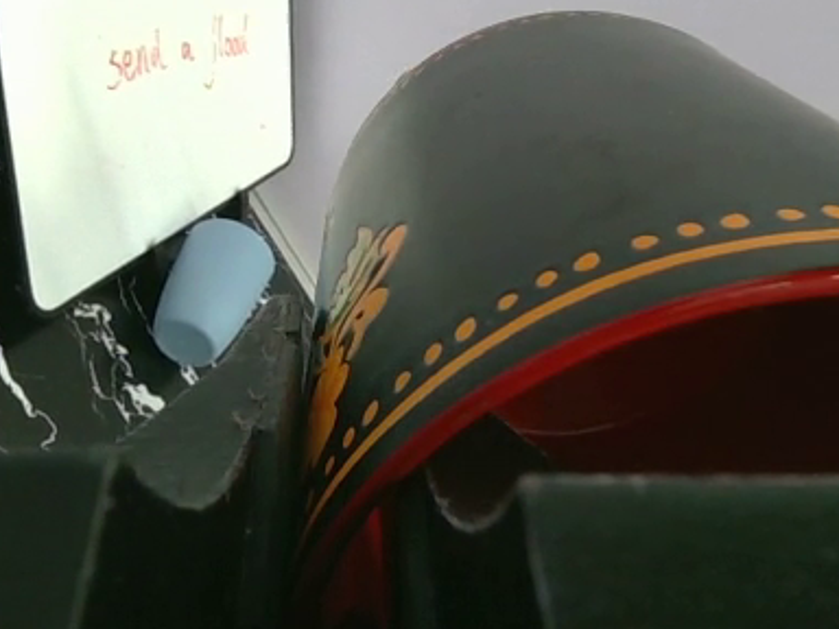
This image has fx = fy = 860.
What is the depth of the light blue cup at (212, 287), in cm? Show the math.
True span ~ 11.9 cm
Opposite edges: (176, 361), (243, 226)
Apparent span = sqrt((243 - 176)**2 + (361 - 226)**2) = 151 px
Depth = focal length * true span / apparent span = 860 * 11.9 / 151 = 67.8 cm
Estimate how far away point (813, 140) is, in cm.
10.0
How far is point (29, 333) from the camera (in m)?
0.58
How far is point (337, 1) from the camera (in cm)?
86.9
